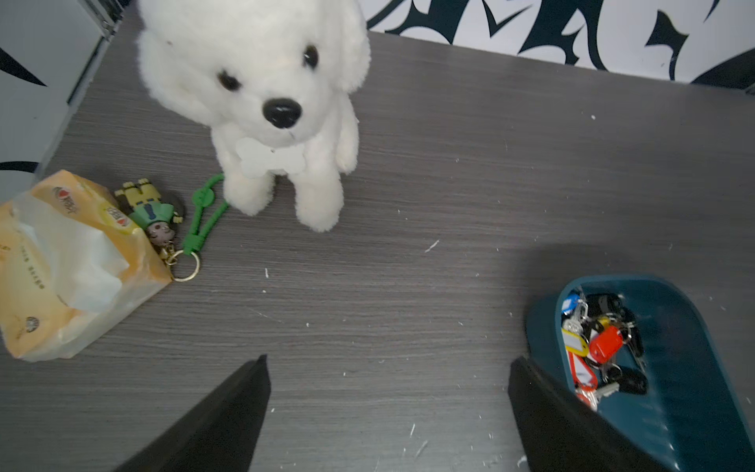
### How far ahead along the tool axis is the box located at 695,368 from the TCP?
It's 4.4 inches.

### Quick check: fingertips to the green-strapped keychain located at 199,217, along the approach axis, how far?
Approximately 7.9 inches.

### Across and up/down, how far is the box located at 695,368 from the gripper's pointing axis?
In the tool frame, pointing the fingers straight at the box located at 695,368 calls for a shift of 12.3 inches to the right and 5.8 inches down.

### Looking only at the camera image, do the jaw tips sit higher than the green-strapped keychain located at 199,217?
No.

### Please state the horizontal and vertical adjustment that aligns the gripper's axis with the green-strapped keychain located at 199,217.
In the gripper's own frame, pointing the fingers straight at the green-strapped keychain located at 199,217 calls for a shift of 7.9 inches to the left and 1.3 inches down.

